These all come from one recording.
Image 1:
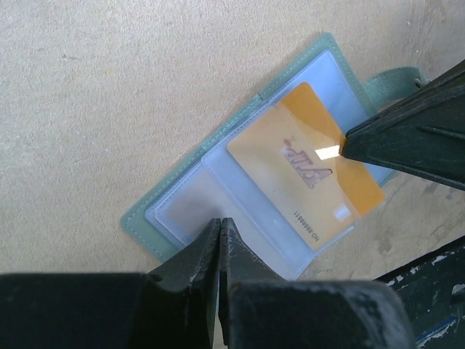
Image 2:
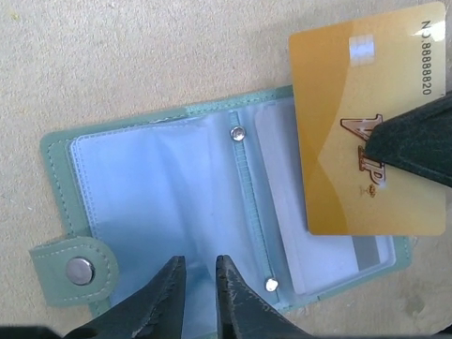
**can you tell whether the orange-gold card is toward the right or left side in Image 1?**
right

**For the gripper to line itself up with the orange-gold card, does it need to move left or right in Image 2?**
right

